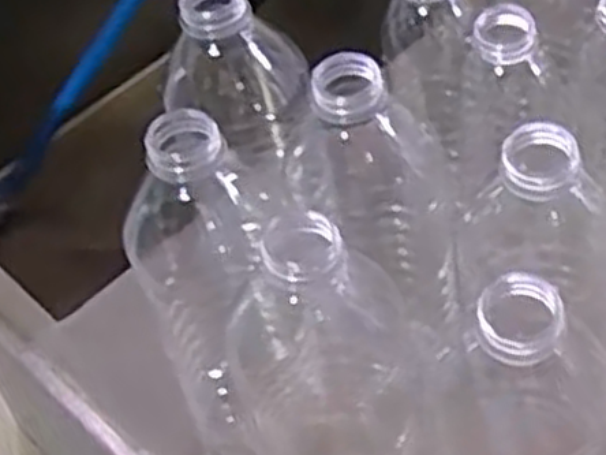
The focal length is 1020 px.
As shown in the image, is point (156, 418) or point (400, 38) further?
point (156, 418)

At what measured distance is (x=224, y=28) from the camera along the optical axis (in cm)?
49.7

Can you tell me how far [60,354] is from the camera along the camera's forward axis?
0.698 metres

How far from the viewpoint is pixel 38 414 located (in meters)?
0.664

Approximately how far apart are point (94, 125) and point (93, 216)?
11.6cm

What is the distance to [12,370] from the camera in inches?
26.98

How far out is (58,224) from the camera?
127.3 centimetres

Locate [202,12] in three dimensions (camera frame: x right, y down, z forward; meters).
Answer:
(-0.047, -0.101, 0.491)

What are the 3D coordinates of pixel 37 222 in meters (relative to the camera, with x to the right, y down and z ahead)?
(-0.317, -0.007, 1.272)

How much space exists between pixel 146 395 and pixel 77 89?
59.6 centimetres

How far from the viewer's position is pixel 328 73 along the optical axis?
1.485 feet

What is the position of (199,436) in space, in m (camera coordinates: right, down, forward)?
(-0.060, 0.122, 0.609)

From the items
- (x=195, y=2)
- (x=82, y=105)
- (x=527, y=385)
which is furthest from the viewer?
(x=82, y=105)

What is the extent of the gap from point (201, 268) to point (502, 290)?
0.207 m

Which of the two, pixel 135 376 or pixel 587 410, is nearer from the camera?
pixel 587 410

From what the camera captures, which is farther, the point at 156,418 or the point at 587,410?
the point at 156,418

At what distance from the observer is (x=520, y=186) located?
0.401 m

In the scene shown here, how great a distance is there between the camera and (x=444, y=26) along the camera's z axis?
22.89 inches

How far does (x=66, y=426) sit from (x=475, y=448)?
10.17 inches

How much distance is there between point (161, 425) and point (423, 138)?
270mm

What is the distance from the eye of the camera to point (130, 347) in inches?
26.87

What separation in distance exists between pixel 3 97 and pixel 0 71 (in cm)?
4.0

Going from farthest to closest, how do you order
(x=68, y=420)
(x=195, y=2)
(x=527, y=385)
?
(x=68, y=420), (x=527, y=385), (x=195, y=2)
